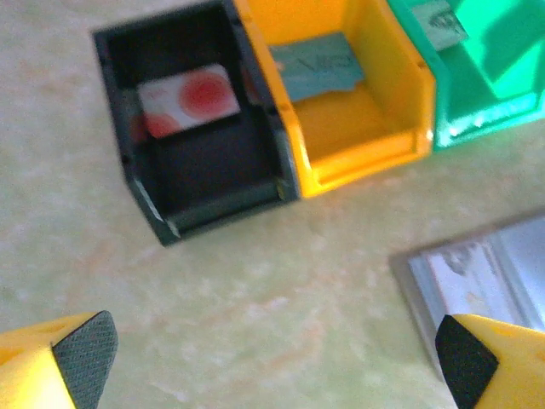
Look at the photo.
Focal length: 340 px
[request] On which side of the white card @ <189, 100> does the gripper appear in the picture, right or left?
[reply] right
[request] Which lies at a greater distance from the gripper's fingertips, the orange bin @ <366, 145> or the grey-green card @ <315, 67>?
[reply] grey-green card
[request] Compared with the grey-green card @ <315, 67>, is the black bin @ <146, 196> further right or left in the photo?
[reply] left
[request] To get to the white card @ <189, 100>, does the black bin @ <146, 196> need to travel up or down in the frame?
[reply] up
